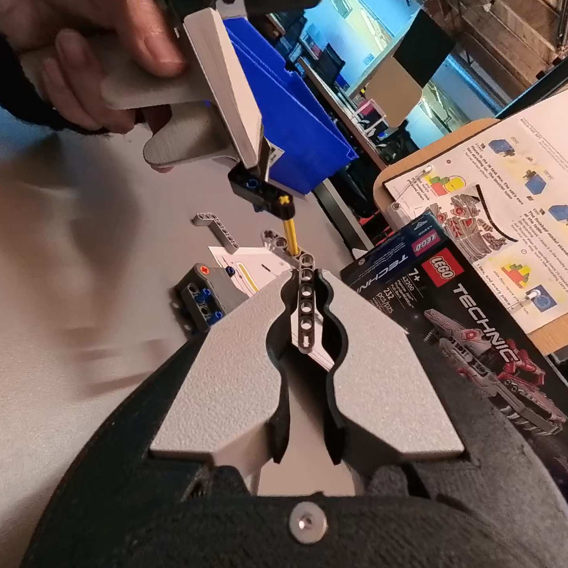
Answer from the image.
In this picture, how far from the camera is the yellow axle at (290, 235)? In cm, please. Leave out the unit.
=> 14.4
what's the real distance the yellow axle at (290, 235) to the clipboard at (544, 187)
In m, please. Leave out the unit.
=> 0.478
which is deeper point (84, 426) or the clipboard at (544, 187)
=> clipboard at (544, 187)
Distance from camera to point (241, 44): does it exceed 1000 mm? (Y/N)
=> N.
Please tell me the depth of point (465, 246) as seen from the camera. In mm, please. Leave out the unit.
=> 428
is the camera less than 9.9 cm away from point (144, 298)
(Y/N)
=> N.
